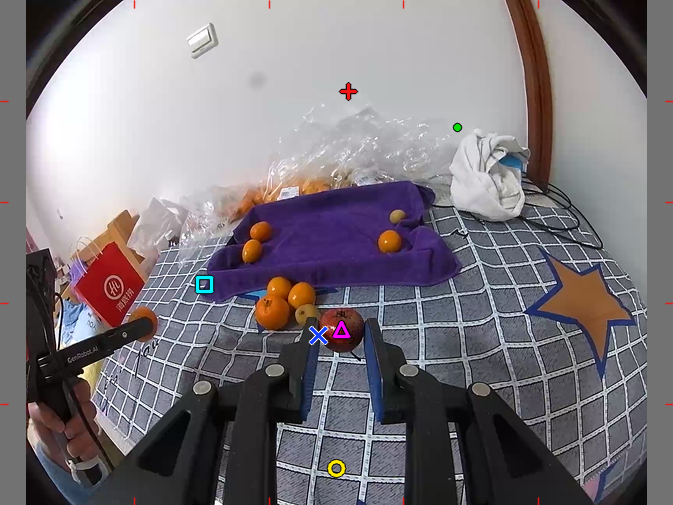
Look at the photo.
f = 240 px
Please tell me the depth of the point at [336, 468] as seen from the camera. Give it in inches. 5.6
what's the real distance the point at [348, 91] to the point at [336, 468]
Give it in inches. 25.2
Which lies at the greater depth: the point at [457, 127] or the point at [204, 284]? point at [457, 127]
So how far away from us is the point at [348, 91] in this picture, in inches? 17.6
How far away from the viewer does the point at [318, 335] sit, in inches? 4.4
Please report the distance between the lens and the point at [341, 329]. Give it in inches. 4.3
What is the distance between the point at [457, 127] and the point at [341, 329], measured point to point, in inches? 22.7
